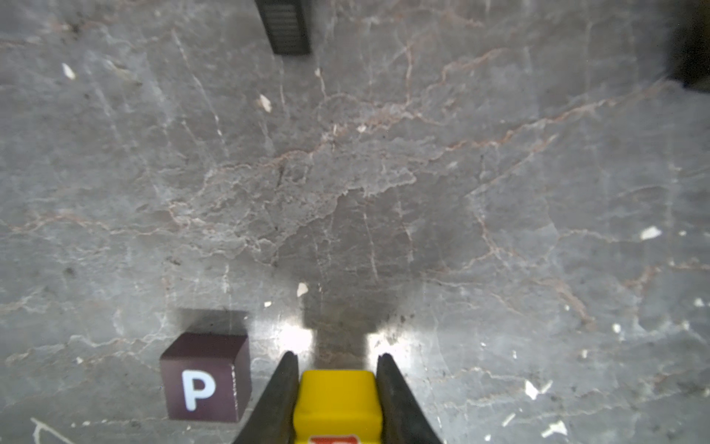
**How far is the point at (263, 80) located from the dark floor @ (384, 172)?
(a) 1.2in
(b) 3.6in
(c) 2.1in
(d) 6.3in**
(c) 2.1in

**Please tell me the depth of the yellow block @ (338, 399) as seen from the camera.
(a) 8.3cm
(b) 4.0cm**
(a) 8.3cm

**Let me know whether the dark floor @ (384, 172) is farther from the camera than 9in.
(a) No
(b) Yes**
(a) No

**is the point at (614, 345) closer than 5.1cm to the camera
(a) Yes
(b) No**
(b) No

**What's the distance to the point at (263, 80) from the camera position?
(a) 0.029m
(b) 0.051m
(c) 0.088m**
(c) 0.088m

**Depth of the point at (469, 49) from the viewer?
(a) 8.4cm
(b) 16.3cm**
(a) 8.4cm

